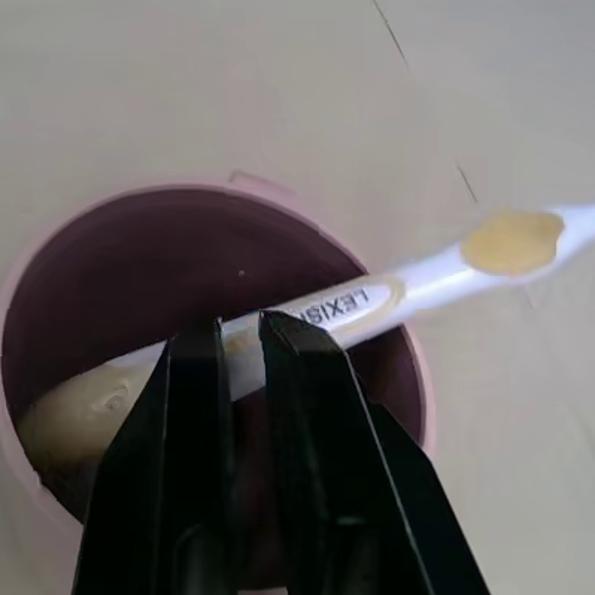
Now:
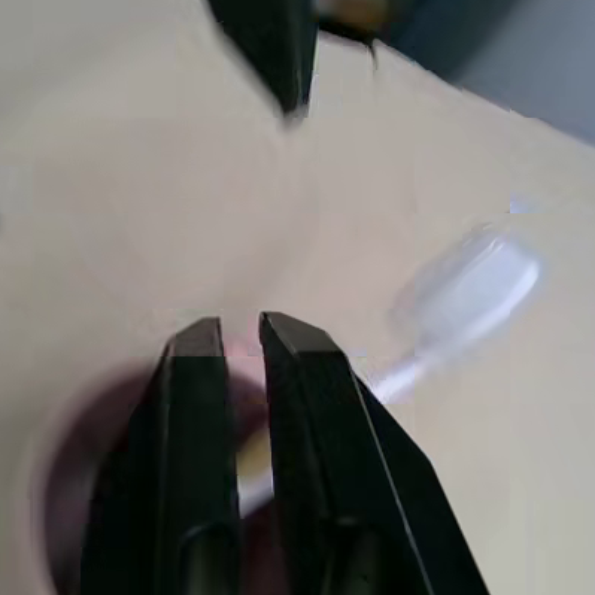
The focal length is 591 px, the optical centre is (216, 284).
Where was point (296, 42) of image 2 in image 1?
moved
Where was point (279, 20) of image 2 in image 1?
moved
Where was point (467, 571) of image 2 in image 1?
on the gripper
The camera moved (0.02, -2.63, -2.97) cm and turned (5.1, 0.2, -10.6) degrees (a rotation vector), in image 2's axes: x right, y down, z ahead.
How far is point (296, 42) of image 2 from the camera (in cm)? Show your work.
Match in image 1: it moved, so can't triangulate
Depth by eye ≈ 13.6 cm
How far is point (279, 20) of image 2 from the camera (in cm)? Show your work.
Match in image 1: it moved, so can't triangulate
Depth by eye ≈ 13.6 cm
